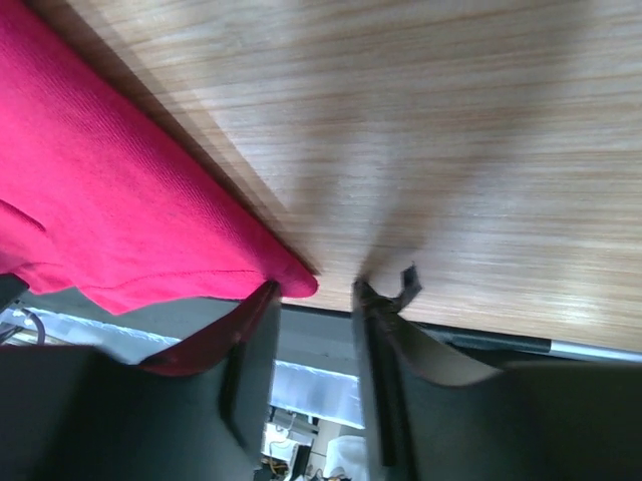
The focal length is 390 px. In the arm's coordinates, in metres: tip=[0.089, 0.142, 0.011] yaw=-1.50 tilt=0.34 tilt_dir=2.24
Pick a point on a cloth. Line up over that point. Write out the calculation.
Cloth: pixel (112, 214)
Going straight down, the gripper lands at: (315, 287)
Error right in the image ≈ -0.066 m
Error up in the image ≈ 0.033 m
Image right, in the arm's axes = (cos(yaw), sin(yaw)) = (cos(-1.50), sin(-1.50)) = (0.071, -0.997)
Image up, in the arm's axes = (-sin(yaw), cos(yaw)) = (0.997, 0.071)
Move = error right × image right + error up × image up = -0.066 × (0.071, -0.997) + 0.033 × (0.997, 0.071) = (0.028, 0.068) m
Goal = tip + move = (0.089, 0.142) + (0.028, 0.068) = (0.117, 0.210) m
Distance to move = √(0.028² + 0.068²) = 0.074 m
Lined up to begin with (within 0.02 m)? 0.074 ≥ 0.02, so no
